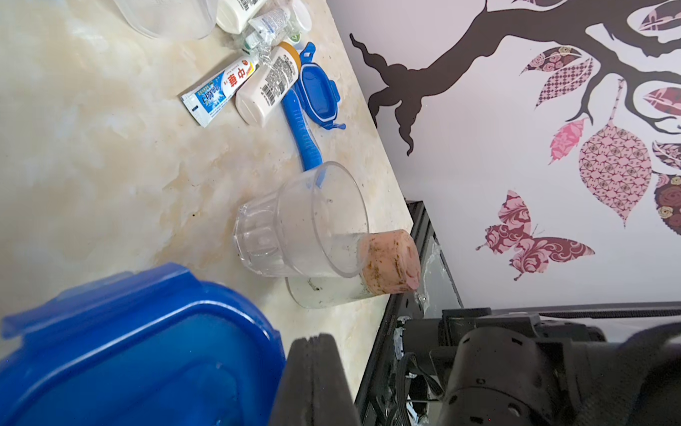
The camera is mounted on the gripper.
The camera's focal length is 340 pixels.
The distance separating the surface at x=218, y=202 and the surface at x=679, y=158 is roughly 27.5 inches.
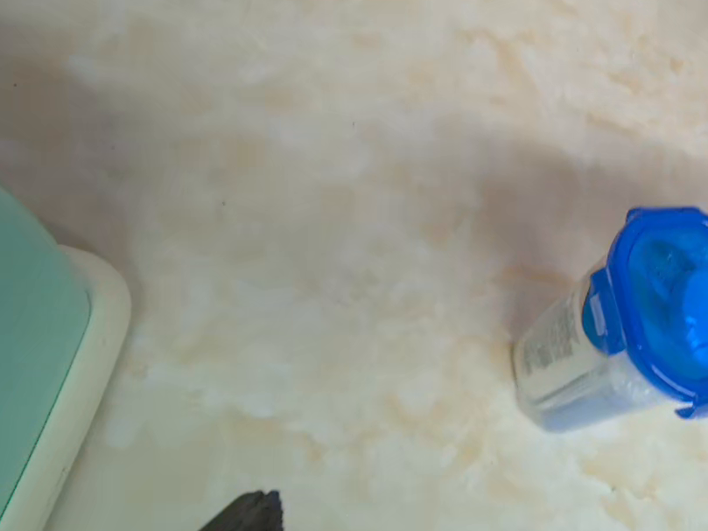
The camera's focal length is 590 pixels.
The distance separating the surface at x=305, y=226 and the toiletry kits @ x=553, y=353 is roughly 6.3 inches.
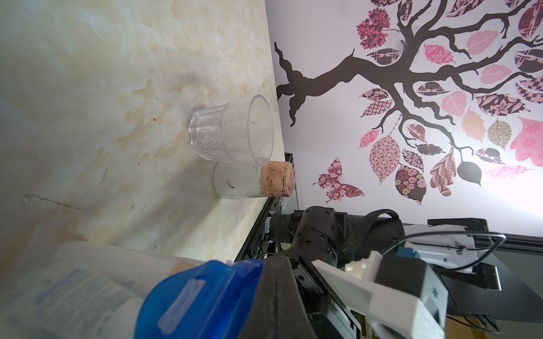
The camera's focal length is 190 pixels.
The distance separating the cork-stoppered bottle @ x=252, y=180 and the surface at x=112, y=191 is roughly 6.0 inches.
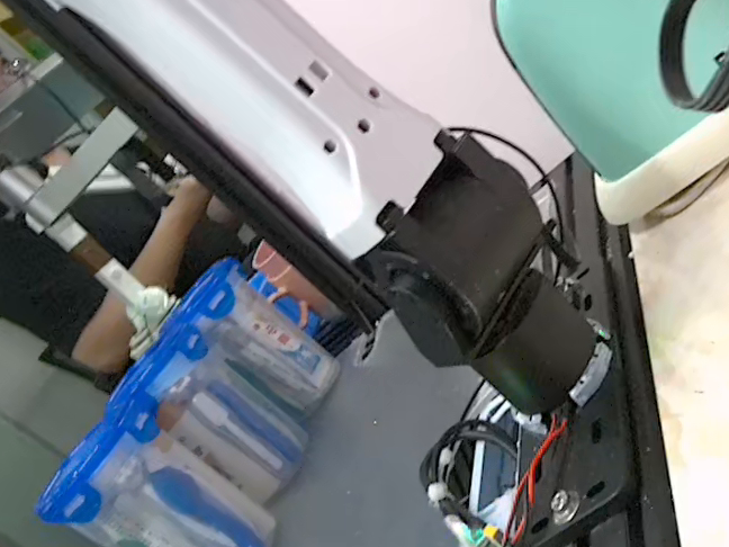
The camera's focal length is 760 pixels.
The distance separating the surface at x=595, y=478 and the surface at x=691, y=197 is roughly 8.1 inches.
